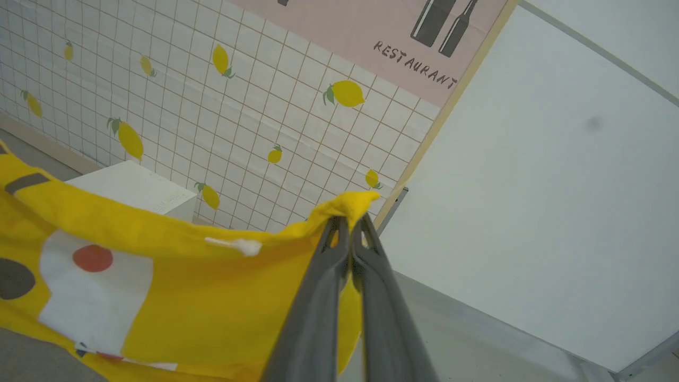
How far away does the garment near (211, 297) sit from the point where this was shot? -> It's 14.6cm away.
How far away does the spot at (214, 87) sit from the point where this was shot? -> It's 57.7cm away.
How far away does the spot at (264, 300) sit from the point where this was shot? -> It's 13.7cm away.
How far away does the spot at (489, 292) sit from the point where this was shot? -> It's 85.9cm away.
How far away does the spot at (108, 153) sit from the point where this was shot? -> It's 71.4cm away.
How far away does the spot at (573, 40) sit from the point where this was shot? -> It's 55.9cm away.
